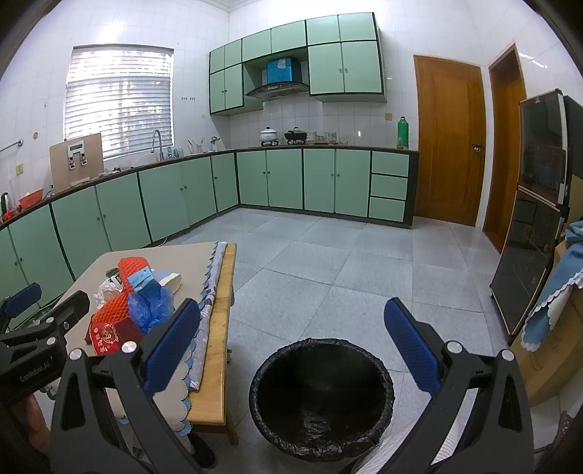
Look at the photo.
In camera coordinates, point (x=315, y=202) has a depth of 2.390 m.
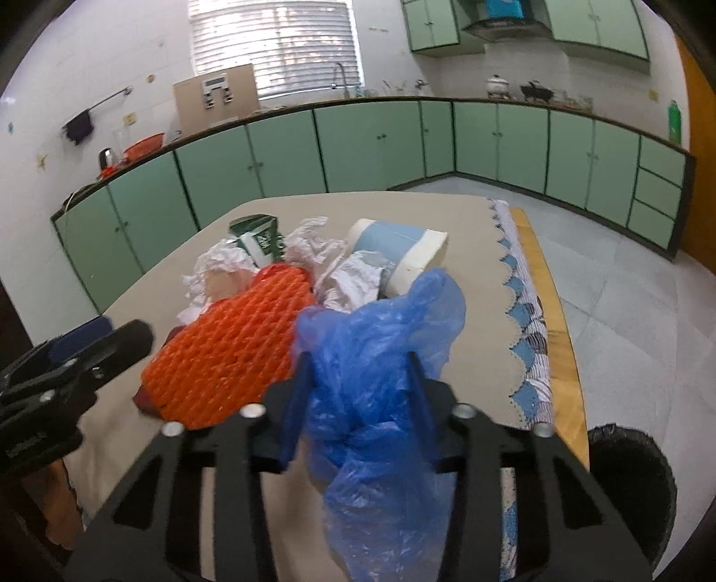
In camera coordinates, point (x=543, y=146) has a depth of 1.468 m.
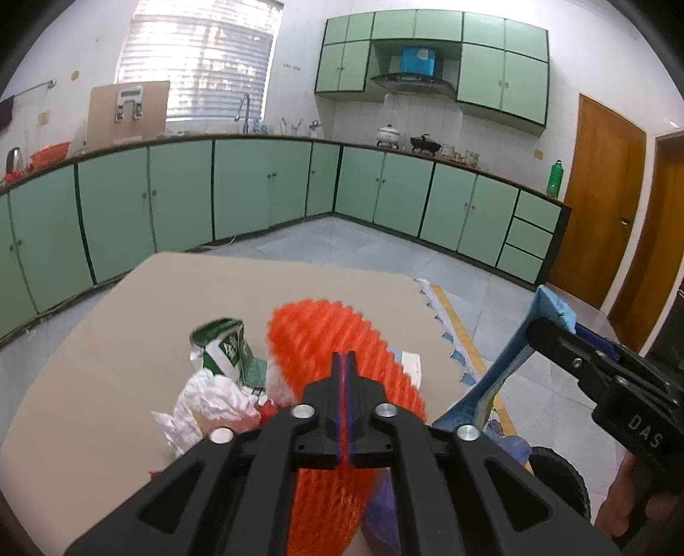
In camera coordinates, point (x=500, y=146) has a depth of 1.854 m.
